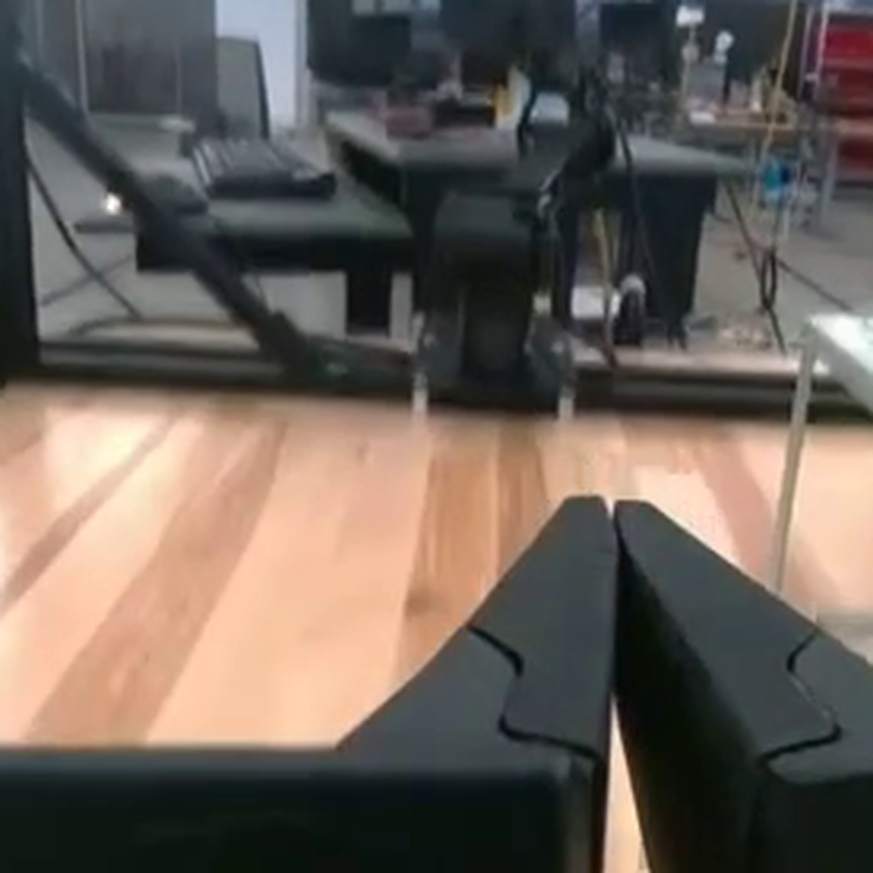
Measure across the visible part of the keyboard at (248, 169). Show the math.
True size ~ 16.0 cm
Edge pixels: (197, 169), (327, 169)
Size in the image = 327 - 197 = 130 px
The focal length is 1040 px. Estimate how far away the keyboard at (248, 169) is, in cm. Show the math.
Depth = focal length * true size / size in the image = 1040 * 16.0 / 130 = 128.0 cm
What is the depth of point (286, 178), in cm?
124.1
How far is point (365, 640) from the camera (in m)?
0.457
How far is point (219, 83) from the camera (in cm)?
435.6
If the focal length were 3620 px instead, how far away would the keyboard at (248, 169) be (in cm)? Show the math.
Depth = focal length * true size / size in the image = 3620 * 16.0 / 130 = 445.5 cm
